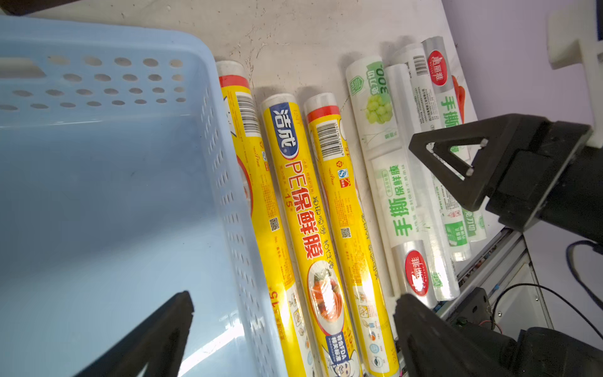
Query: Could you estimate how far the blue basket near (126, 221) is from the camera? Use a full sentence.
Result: The camera sees the blue basket near (126, 221) at a depth of 17.9 cm.
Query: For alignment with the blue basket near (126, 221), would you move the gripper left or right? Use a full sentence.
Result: Compared with the jaws, the blue basket near (126, 221) is off to the left.
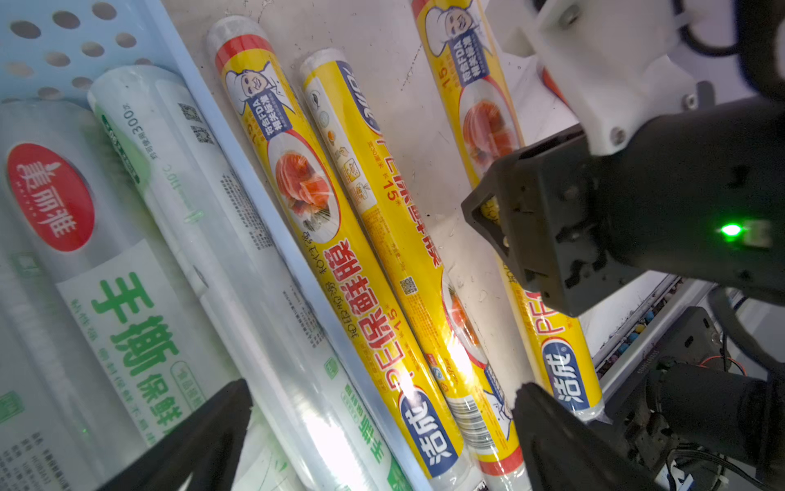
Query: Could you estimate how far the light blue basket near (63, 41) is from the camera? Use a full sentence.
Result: The camera sees the light blue basket near (63, 41) at a depth of 12.6 cm.
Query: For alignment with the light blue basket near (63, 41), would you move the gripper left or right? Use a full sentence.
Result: Compared with the jaws, the light blue basket near (63, 41) is off to the left.
